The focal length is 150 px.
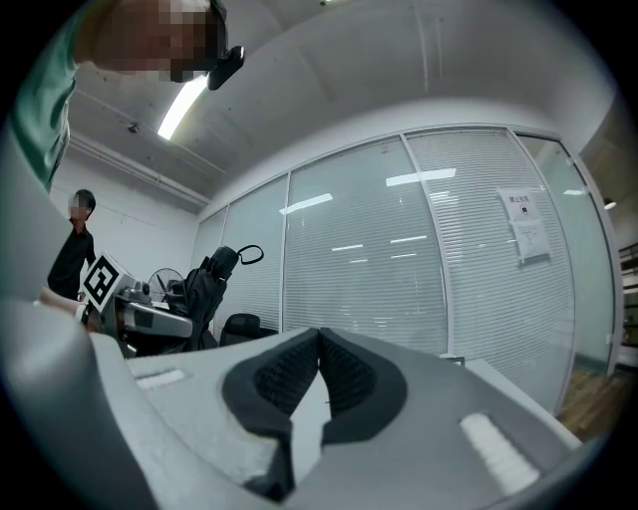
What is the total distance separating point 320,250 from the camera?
42.83 inches

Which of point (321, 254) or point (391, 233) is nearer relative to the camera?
point (391, 233)

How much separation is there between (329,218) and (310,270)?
0.415m

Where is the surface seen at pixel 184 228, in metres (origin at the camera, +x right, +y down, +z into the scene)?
(-2.525, -0.470, 2.242)

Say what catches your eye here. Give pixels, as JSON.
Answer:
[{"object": "small pale raised strip", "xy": [493, 449]}]

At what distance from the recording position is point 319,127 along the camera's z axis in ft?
4.916

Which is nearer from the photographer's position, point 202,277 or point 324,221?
point 202,277

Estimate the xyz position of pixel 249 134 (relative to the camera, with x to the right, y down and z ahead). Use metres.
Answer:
(-1.204, -2.044, 2.050)

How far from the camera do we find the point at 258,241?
141.8cm

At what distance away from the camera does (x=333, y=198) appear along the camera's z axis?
1.150 meters

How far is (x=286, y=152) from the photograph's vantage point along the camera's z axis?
162.1 centimetres

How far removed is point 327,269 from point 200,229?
259.5cm

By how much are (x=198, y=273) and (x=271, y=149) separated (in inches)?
88.46

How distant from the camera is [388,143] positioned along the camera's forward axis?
3.459ft

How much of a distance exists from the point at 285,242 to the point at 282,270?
240mm

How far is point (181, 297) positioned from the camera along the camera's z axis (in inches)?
6.83

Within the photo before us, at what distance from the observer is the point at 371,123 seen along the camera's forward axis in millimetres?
1188

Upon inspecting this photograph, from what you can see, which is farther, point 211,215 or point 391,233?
point 211,215
